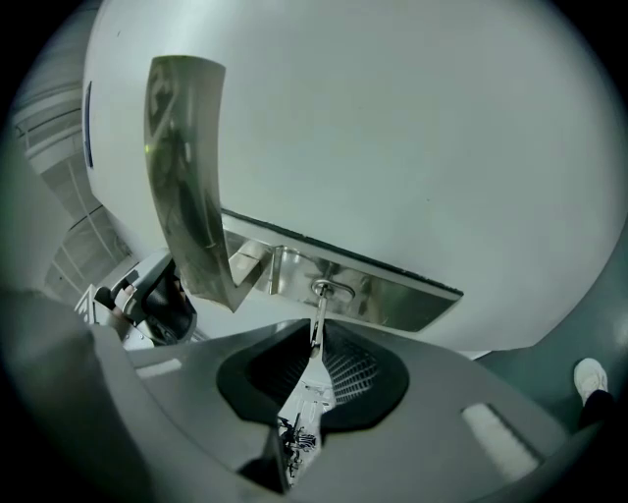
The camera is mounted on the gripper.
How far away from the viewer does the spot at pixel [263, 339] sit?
0.068 metres
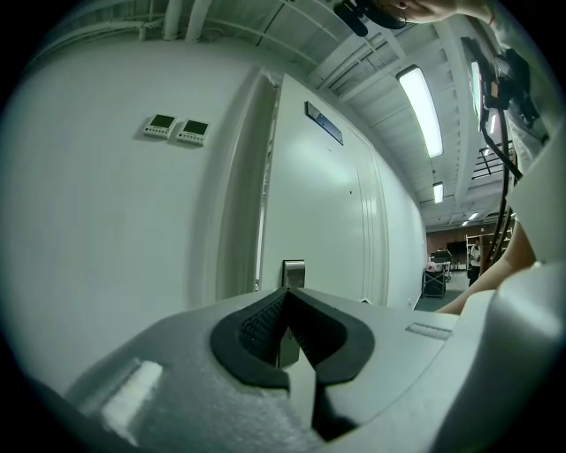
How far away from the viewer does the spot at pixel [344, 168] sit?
0.586 metres
